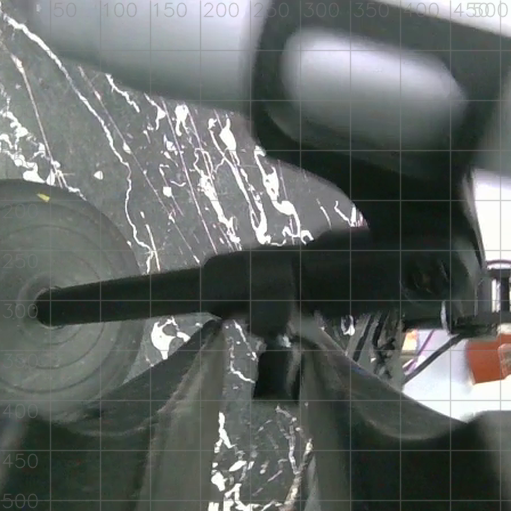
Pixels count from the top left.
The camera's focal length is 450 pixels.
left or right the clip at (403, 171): Right
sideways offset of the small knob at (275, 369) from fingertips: Right 4 mm
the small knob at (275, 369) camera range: 113 mm
